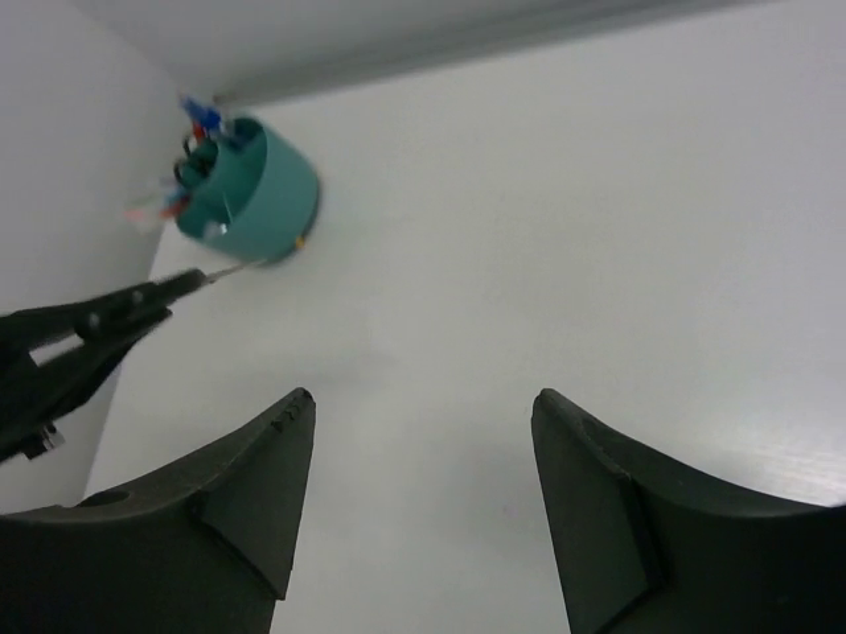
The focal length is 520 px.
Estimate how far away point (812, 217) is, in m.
0.357
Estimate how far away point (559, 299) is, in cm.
43.1
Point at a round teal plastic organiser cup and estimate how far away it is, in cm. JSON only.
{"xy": [259, 190], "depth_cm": 51.2}
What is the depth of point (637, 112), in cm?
44.0
